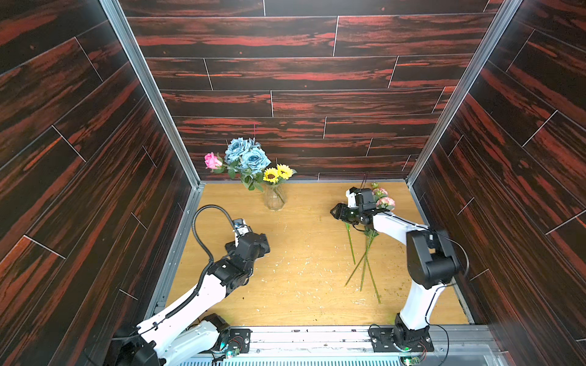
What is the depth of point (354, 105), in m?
0.911
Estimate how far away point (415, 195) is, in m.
1.224
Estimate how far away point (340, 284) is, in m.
0.879
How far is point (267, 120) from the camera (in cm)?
95.7
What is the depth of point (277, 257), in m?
0.950
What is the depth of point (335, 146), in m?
1.069
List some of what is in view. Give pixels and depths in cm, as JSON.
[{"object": "magenta rose", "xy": [212, 161], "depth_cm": 74.4}, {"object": "yellow sunflower large", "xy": [270, 174], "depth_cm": 96.4}, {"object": "yellow sunflower small", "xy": [285, 171], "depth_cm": 96.2}]
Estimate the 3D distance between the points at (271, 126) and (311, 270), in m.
0.640
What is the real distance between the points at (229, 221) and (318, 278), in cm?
43.3
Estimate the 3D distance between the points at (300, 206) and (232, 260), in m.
0.562
